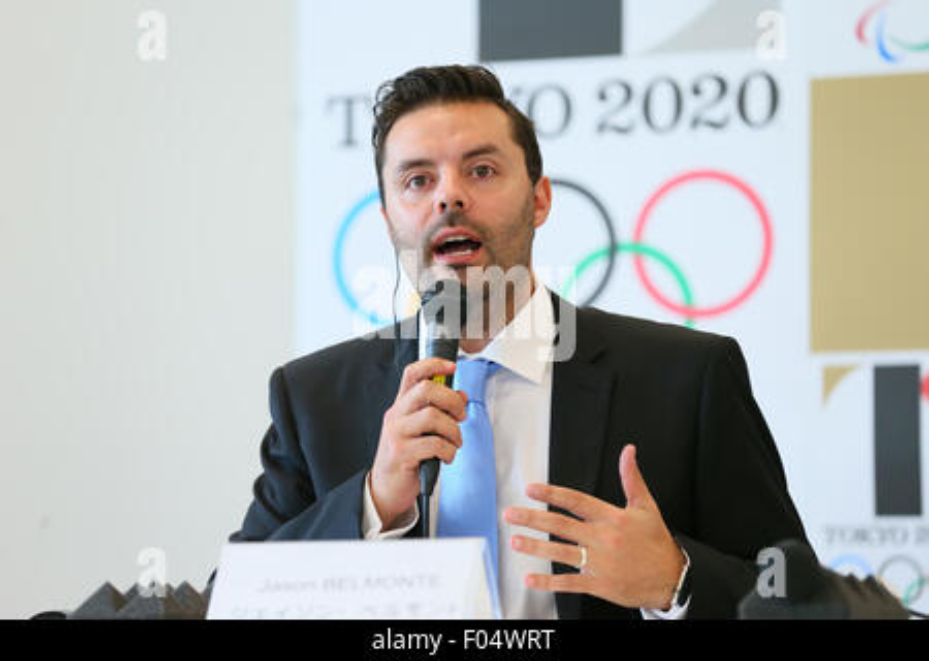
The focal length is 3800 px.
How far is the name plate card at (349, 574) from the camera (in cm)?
302.1
